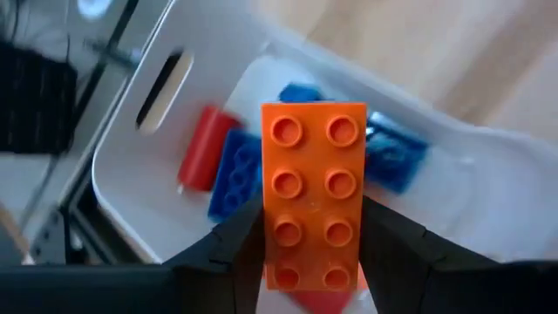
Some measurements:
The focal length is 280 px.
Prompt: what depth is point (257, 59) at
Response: About 22.1 cm

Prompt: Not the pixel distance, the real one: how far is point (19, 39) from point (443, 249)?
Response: About 266.4 cm

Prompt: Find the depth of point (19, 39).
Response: About 186.5 cm

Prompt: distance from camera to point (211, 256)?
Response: About 6.1 cm

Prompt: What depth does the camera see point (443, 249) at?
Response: About 6.3 cm

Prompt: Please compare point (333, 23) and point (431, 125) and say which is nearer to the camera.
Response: Point (431, 125)

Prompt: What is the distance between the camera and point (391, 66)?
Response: About 18.7 cm

